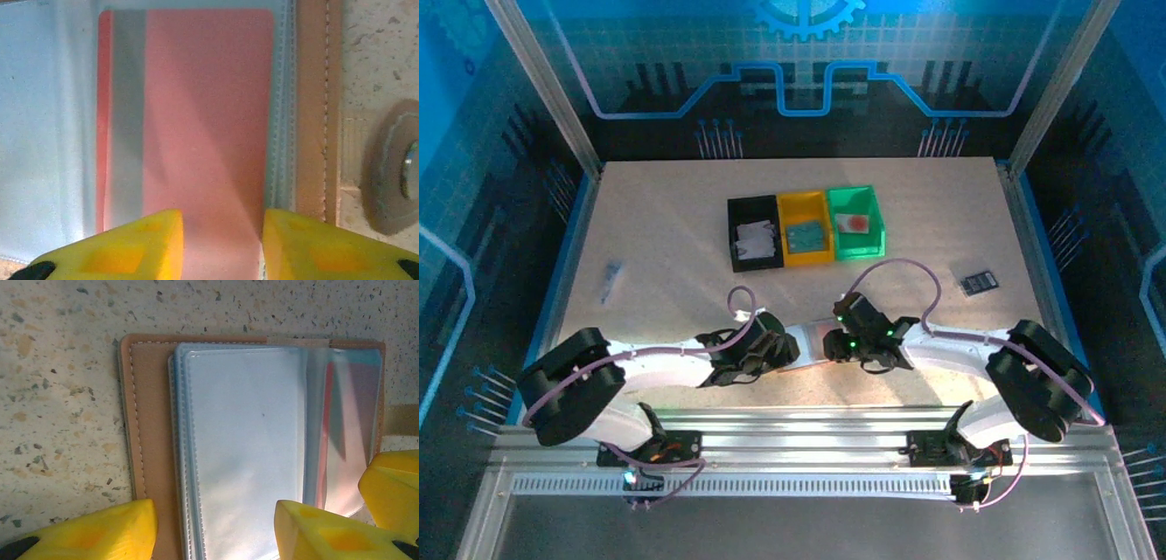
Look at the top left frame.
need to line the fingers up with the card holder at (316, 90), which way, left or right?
right

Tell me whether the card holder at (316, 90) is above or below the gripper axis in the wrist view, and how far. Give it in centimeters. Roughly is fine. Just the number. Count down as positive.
-3

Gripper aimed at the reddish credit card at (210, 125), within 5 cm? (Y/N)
Y

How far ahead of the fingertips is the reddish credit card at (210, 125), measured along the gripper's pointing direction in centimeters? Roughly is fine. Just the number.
2

